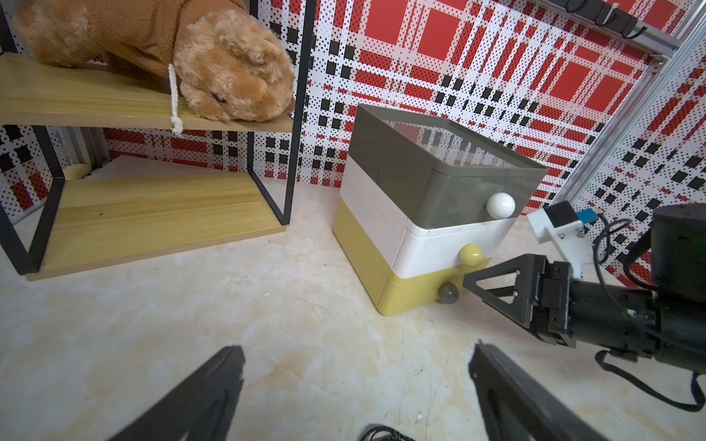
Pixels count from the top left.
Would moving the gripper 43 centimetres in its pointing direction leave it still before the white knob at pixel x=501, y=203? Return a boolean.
False
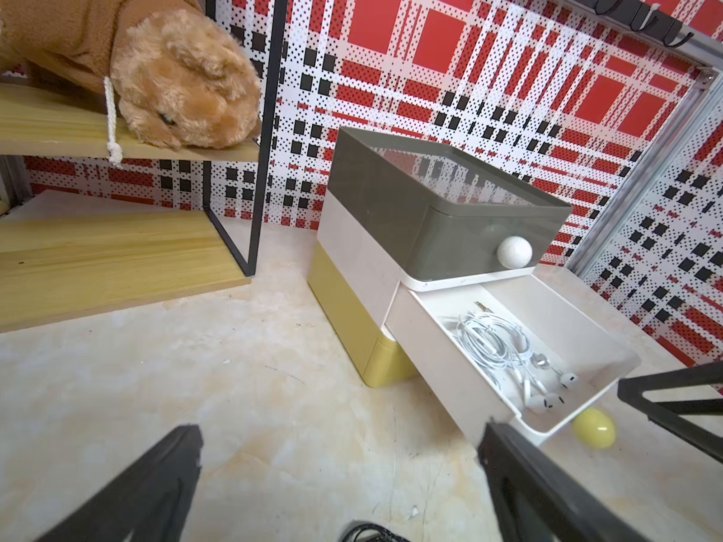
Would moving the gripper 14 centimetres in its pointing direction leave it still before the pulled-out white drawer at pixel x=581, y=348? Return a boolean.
True
